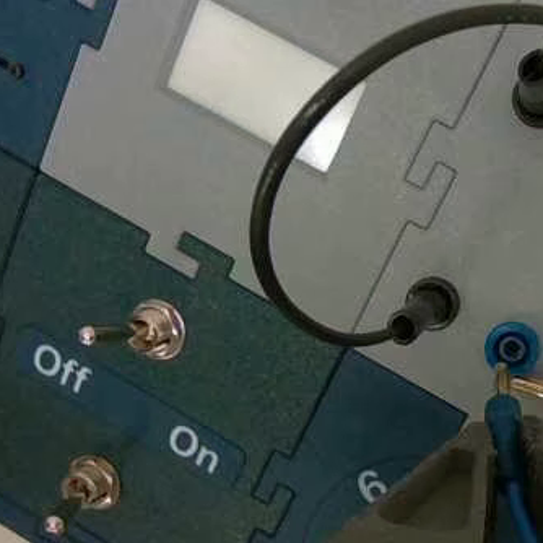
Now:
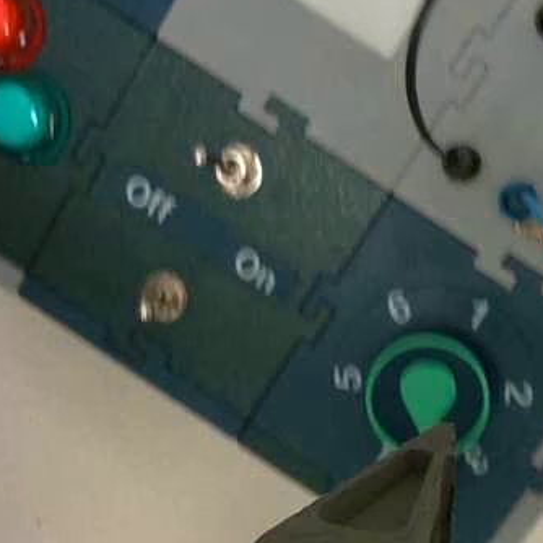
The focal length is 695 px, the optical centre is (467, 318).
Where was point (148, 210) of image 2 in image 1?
[61, 380]
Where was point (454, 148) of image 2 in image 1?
[419, 285]
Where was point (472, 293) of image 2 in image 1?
hidden
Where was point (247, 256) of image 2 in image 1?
[182, 429]
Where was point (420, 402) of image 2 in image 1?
out of view
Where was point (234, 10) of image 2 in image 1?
[125, 127]
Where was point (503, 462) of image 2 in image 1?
out of view
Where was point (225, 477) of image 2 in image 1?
out of view
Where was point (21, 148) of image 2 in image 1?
out of view
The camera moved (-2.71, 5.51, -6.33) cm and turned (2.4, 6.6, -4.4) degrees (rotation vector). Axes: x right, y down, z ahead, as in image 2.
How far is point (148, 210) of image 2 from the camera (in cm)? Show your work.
In image 1: (61, 380)
Lens distortion: small
Corrected for the turn = (61, 380) rotated by (-2.4, -6.6, 4.4) degrees = (-62, 378)
Disparity in x = -62 − 148 = -210 px
Pixels from centre = -62 − 467 = -529 px
Depth = (focal length × move right − pixels from centre × move ahead) / disparity = (695 × (-2.71) − (-529) × (-6.33)) / (-210) = (-1883.45 − 3348.57) / (-210) = -5232.02 / (-210) = 24.9 cm
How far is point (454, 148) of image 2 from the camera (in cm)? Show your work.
In image 1: (419, 285)
Lens distortion: small
Corrected for the turn = (419, 285) rotated by (-2.4, -6.6, 4.4) degrees = (339, 307)
Disparity in y = 307 − 148 = 159 px
Pixels from centre = 307 − 318 = -11 px
Depth = (focal length × move down − pixels from centre × move ahead) / disparity = (695 × 5.51 − (-11) × (-6.33)) / 159 = (3829.45 − 69.63) / 159 = 3759.82 / 159 = 23.6 cm
